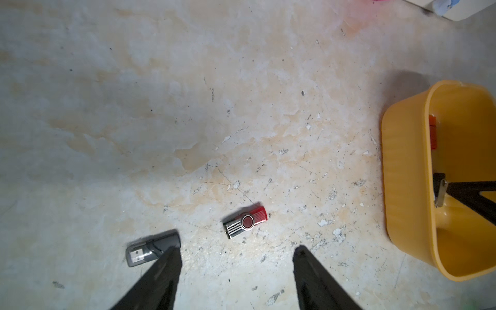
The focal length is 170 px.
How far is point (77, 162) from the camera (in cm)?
17.9
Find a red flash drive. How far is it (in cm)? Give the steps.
Pixel: (243, 223)
Edges: (226, 230), (265, 212)
Apparent size = sqrt((265 - 226)^2 + (230 - 212)^2) = 43 px
Physical size ≈ 5.2 cm
Distance from the camera = focal length * physical size / apparent size = 170 * 5.2 / 43 = 20.6 cm
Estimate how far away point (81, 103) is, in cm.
18.2
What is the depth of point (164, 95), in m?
0.204
